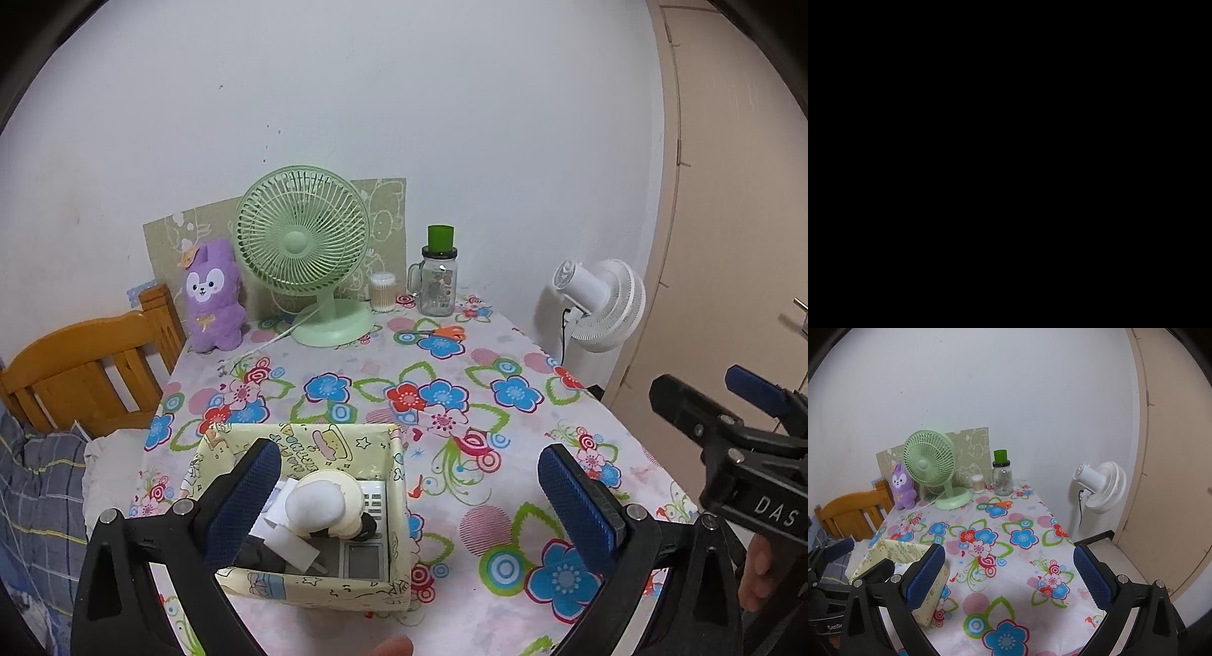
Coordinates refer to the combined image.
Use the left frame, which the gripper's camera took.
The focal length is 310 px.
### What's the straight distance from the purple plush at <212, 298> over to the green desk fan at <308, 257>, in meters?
Estimated: 0.243 m.

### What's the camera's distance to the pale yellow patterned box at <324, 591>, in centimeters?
14.9 cm.

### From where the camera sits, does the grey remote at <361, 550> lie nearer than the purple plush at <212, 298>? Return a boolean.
true

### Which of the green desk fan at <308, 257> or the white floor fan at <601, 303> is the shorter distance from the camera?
The green desk fan.

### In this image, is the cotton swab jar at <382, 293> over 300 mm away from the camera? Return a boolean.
true

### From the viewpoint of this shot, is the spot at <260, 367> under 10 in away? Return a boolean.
false

